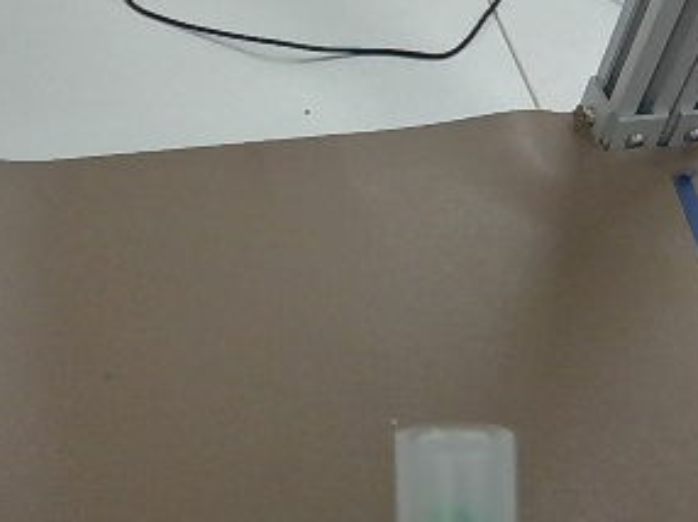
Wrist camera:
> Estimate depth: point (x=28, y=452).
17.1 inches
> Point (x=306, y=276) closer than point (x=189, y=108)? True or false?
true
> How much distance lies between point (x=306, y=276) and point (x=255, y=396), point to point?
2.5 inches
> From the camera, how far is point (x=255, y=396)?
18.1 inches
